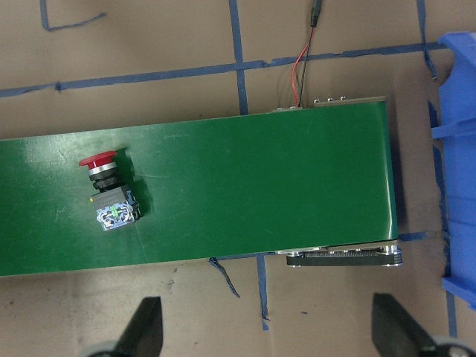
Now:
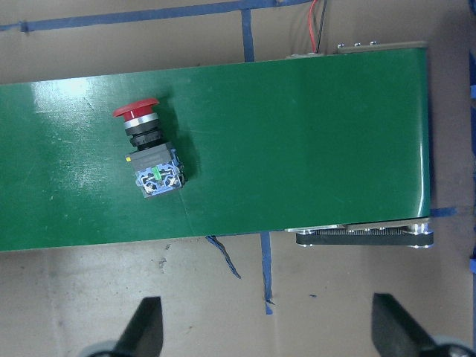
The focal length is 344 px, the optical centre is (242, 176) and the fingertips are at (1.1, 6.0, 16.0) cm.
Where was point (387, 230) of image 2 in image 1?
[363, 252]
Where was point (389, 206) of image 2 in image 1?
[362, 231]
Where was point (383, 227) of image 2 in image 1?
[359, 249]
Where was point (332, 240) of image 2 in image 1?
[317, 261]
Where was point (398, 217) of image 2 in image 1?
[369, 240]
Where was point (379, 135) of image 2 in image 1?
[350, 172]
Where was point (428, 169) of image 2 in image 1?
[394, 199]
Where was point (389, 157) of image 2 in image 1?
[359, 189]
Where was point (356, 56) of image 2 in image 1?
[328, 109]
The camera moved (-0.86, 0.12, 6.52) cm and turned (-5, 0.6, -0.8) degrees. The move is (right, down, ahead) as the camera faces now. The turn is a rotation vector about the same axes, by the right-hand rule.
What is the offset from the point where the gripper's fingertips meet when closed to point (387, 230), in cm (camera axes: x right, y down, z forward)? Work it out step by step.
Match in image 1: (363, 252)
Lens distortion: small
With the camera's turn undone = (363, 252) rotated by (5, -0.6, 0.8) degrees = (356, 222)
Disparity in x = 356 - 387 = -31 px
Pixels from centre = 356 - 242 = 114 px
Depth = (focal length * move right - pixels from centre * move ahead) / disparity = (344 * (-0.86) - 114 * 6.52) / (-31) = (-295.84 - 743.28) / (-31) = -1039.12 / (-31) = 33.5 cm
Right of the camera = (x - centre x) * depth / focal length = (387 - 242) * 33.5 / 344 = 14.1 cm
Down from the camera = (y - centre y) * depth / focal length = (230 - 176) * 33.5 / 344 = 5.3 cm
From the fingertips = (right, down, depth) - fingertips = (14.1, 5.3, 33.5) - (1.1, 6.0, 16.0) = (13.0, -0.7, 17.5) cm
Would closing now pinch that exact spot? no
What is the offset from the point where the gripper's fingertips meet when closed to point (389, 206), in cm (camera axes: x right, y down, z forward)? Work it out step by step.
Match in image 1: (362, 231)
Lens distortion: small
With the camera's turn undone = (362, 231) rotated by (5, -0.6, 0.8) degrees = (356, 202)
Disparity in x = 356 - 389 = -33 px
Pixels from centre = 356 - 242 = 114 px
Depth = (focal length * move right - pixels from centre * move ahead) / disparity = (344 * (-0.86) - 114 * 6.52) / (-33) = (-295.84 - 743.28) / (-33) = -1039.12 / (-33) = 31.5 cm
Right of the camera = (x - centre x) * depth / focal length = (389 - 242) * 31.5 / 344 = 13.5 cm
Down from the camera = (y - centre y) * depth / focal length = (206 - 176) * 31.5 / 344 = 2.7 cm
From the fingertips = (right, down, depth) - fingertips = (13.5, 2.7, 31.5) - (1.1, 6.0, 16.0) = (12.4, -3.3, 15.5) cm
Would closing now pinch that exact spot? no
